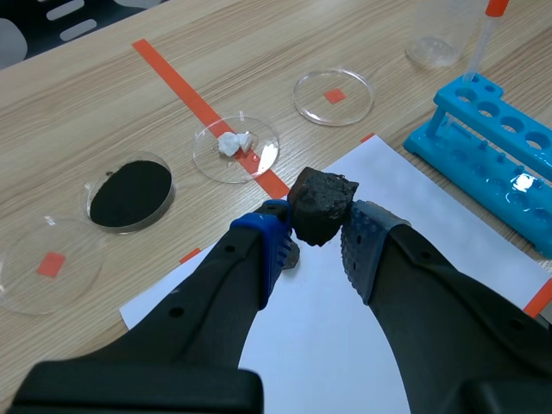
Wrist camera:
How much greater is the camera distance to point (19, 138) than to point (473, 65) in cm? No need to be exact. 10 cm
Say which is more distant from the camera: point (375, 376) or point (534, 377). point (375, 376)
what is distance of point (111, 103) to the camera
Answer in cm. No need to be exact. 39 cm
What's the range from the camera to point (540, 235) in cm? No need to be exact. 27 cm
How far does point (72, 332) lie from the point of view of this shot in cm? No need to be exact. 26 cm
What is the true 3D distance from point (534, 377) to point (111, 103) in cm? No need to be exact. 44 cm
